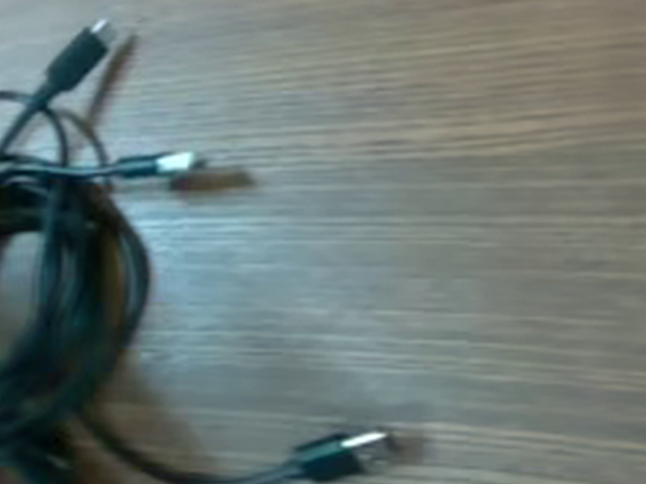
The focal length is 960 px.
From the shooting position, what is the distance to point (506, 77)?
0.30 m

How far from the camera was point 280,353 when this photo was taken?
12.02 inches

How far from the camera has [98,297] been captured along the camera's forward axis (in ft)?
1.11

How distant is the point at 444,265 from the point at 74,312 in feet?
0.44

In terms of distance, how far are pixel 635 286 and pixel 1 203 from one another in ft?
0.76

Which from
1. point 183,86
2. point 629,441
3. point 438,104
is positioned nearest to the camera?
point 629,441

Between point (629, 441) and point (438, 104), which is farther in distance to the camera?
point (438, 104)

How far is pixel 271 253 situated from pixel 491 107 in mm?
86

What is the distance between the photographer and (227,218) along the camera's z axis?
326 millimetres

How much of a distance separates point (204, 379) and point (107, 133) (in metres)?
0.10

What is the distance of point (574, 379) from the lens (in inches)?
10.48

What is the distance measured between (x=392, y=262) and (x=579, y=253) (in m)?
0.06

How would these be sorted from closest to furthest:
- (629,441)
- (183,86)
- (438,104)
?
(629,441), (438,104), (183,86)

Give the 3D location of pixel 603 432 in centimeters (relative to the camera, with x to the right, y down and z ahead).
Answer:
(7.8, 5.3, 25.9)

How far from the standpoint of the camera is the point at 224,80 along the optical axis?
34.2 cm

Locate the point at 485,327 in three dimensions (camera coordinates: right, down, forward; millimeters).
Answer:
(48, 25, 280)

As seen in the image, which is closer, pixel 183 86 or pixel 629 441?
pixel 629 441

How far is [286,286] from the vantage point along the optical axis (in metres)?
0.31

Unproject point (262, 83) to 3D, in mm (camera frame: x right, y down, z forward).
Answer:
(-21, -55, 335)

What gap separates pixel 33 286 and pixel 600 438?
20.7cm

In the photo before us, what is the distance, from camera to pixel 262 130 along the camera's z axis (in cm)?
33.0

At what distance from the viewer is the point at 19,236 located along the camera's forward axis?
362mm

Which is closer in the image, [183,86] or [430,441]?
[430,441]
